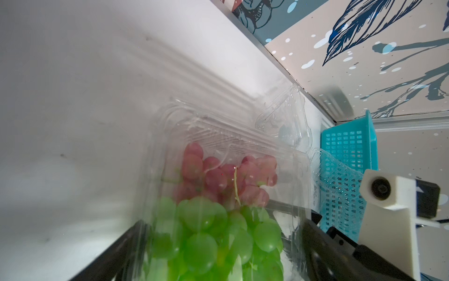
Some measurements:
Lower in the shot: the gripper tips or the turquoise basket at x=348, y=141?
The gripper tips

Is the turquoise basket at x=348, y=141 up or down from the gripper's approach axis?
Down

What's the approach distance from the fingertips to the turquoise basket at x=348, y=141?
Approximately 27.7 cm

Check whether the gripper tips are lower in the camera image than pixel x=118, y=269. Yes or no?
No

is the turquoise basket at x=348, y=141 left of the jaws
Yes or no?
No

